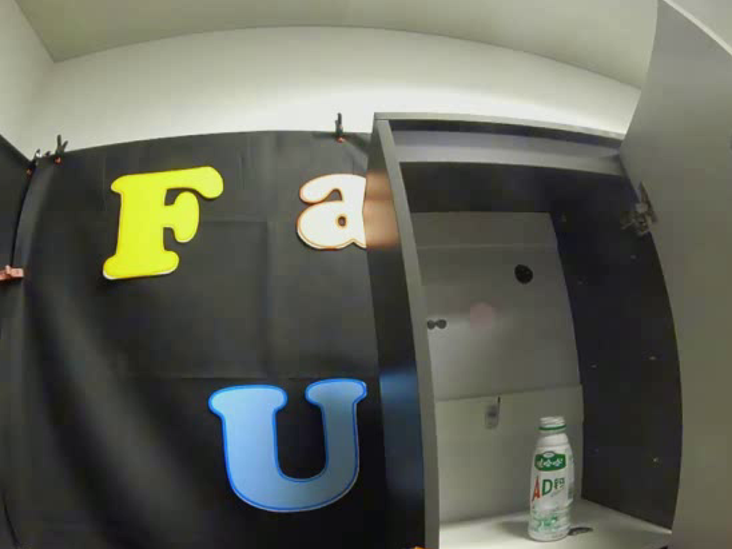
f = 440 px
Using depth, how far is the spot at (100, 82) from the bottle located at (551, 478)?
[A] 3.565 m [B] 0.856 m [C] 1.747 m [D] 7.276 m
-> C
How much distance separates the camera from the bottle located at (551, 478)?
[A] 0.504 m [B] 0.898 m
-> A
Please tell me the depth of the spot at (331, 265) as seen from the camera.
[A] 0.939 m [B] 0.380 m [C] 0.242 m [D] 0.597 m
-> A
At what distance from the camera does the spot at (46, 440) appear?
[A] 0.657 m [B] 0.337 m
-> A
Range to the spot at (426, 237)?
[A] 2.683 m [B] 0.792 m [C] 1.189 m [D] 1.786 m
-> B
